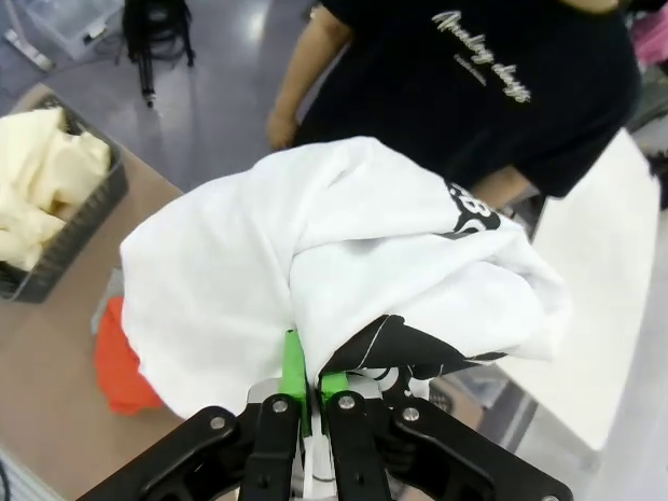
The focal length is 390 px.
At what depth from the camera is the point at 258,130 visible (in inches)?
66.30

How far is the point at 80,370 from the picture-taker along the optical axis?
0.544 metres

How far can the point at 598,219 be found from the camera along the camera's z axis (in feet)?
3.325

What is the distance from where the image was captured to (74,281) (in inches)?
22.57

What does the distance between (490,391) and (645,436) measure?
0.810m

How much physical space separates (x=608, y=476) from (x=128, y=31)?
2.782 meters

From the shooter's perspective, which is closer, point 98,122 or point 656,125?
point 98,122

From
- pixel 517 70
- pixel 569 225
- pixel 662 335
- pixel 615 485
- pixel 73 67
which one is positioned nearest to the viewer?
pixel 517 70

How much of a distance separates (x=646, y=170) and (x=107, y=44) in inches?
100.13

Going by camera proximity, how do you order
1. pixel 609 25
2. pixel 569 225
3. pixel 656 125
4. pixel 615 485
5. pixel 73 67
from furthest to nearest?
pixel 656 125, pixel 73 67, pixel 615 485, pixel 569 225, pixel 609 25

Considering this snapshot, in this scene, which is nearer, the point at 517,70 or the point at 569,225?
the point at 517,70

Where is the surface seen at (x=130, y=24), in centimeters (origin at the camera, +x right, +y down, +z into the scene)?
(-87.8, -98.6, 134.6)

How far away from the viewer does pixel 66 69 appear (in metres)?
1.465

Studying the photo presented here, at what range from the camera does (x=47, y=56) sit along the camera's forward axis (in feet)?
4.738

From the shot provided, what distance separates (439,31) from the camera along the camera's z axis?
1.371 ft

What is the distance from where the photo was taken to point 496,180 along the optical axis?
607mm

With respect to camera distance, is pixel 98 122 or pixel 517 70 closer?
pixel 517 70

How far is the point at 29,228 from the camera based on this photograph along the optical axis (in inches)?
16.75

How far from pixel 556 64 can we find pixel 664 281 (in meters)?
1.754

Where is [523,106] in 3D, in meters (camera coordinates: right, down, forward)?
(0.235, -0.180, 0.429)

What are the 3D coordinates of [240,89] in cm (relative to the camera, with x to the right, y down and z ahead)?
(-43.6, -75.4, 170.9)

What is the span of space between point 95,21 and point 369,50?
1686mm

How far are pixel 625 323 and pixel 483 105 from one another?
951 mm
